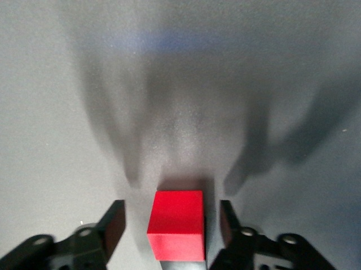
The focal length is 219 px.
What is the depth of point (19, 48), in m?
0.106
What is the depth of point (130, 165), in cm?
14.3
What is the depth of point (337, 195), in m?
0.145
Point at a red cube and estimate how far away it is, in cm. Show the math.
Pixel: (176, 223)
Opposite edges: (148, 225), (204, 225)
Size in pixels = 204 - 148 = 56 px
True size: about 3.4 cm
Distance = focal length * true size / size in pixels = 219 * 3.4 / 56 = 13.3 cm
